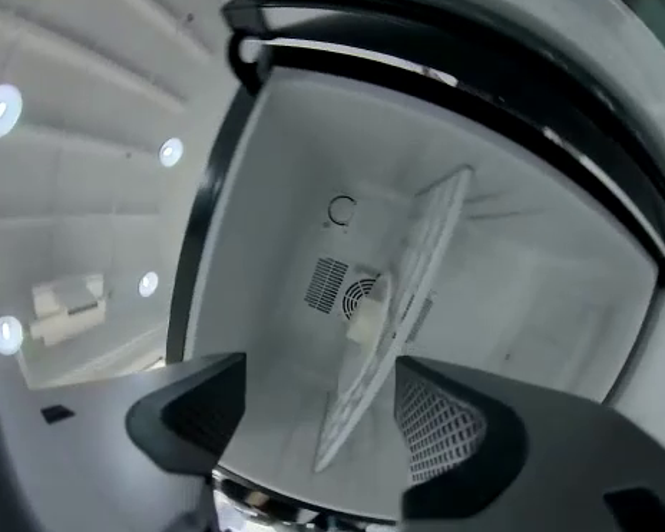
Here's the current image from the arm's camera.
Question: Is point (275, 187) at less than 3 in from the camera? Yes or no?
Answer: no

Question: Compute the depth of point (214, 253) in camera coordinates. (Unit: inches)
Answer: It's roughly 5.5 in from the lens.

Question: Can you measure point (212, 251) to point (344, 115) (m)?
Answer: The distance is about 0.135 m.

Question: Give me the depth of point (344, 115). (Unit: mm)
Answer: Looks like 135 mm.

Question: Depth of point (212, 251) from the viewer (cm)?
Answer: Its depth is about 13.8 cm.

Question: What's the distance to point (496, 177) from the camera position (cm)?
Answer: 13.8 cm from the camera.

